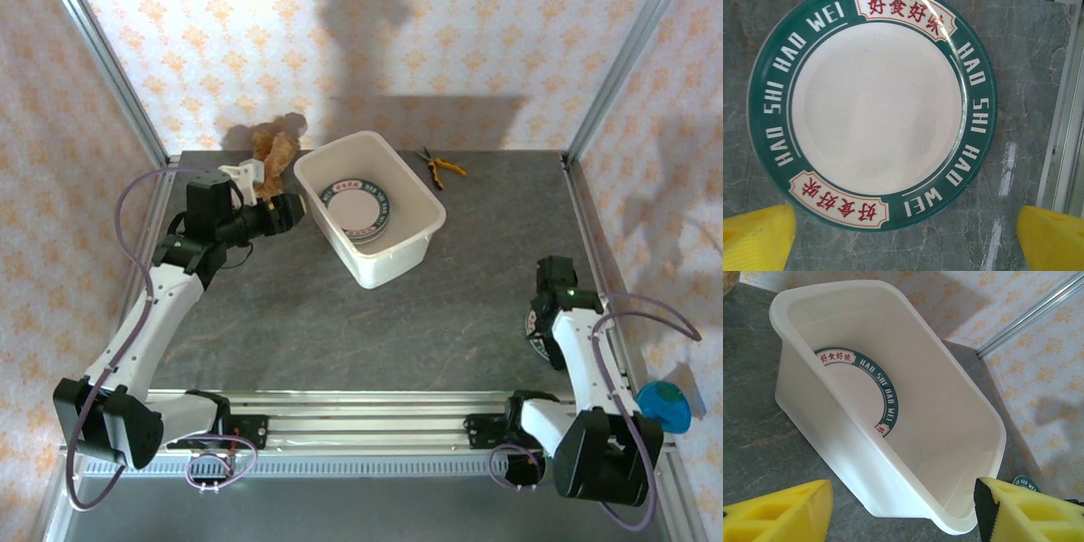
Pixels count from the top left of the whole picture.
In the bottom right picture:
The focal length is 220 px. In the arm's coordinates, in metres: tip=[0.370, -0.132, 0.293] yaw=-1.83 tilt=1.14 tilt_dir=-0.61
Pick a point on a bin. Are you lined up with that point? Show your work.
Bin: at (934, 406)
Spot straight below the gripper: (777, 529)
Offset right in the picture ≈ 0.203 m
Offset up in the picture ≈ 0.211 m
Picture right, in the arm's axes = (cos(yaw), sin(yaw)) = (cos(-1.83), sin(-1.83)) = (-0.256, -0.967)
Picture up, in the arm's axes = (-sin(yaw), cos(yaw)) = (0.967, -0.256)
Move = offset right · picture right + offset up · picture up = 0.203 · (-0.256, -0.967) + 0.211 · (0.967, -0.256) = (0.152, -0.250) m
Goal = tip + move = (0.370, -0.132) + (0.152, -0.250) = (0.522, -0.382) m
Length of the move = √(0.152² + (-0.250)²) = 0.293 m
Lined up (within 0.02 m)? 0.293 ≥ 0.02, so no
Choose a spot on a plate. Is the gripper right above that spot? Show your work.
Plate: at (864, 392)
Spot straight below the gripper: (777, 529)
Offset right in the picture ≈ 0.077 m
Offset up in the picture ≈ 0.223 m
Picture right, in the arm's axes = (cos(yaw), sin(yaw)) = (cos(-1.83), sin(-1.83)) = (-0.256, -0.967)
Picture up, in the arm's axes = (-sin(yaw), cos(yaw)) = (0.967, -0.256)
Move = offset right · picture right + offset up · picture up = 0.077 · (-0.256, -0.967) + 0.223 · (0.967, -0.256) = (0.196, -0.132) m
Goal = tip + move = (0.370, -0.132) + (0.196, -0.132) = (0.566, -0.264) m
Length of the move = √(0.196² + (-0.132)²) = 0.236 m
Lined up (within 0.02 m)? 0.236 ≥ 0.02, so no
